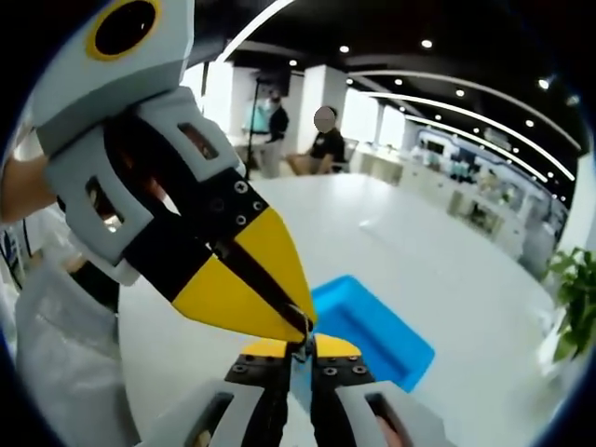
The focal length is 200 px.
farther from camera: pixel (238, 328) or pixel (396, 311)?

Pixel (396, 311).

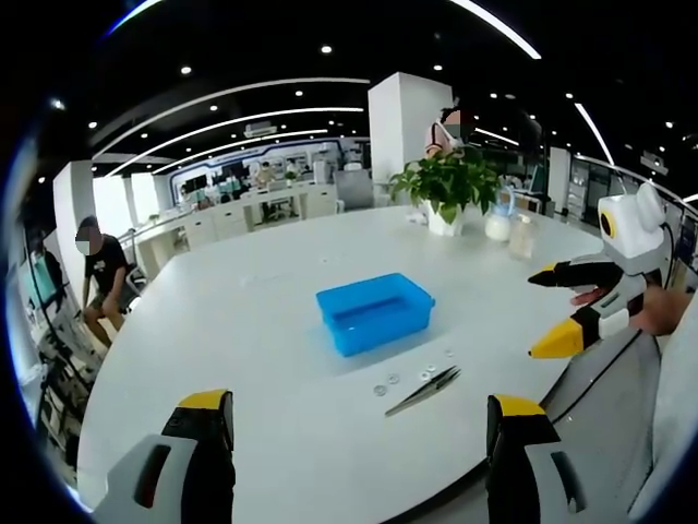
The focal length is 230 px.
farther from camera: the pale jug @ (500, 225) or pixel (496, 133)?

Pixel (496, 133).

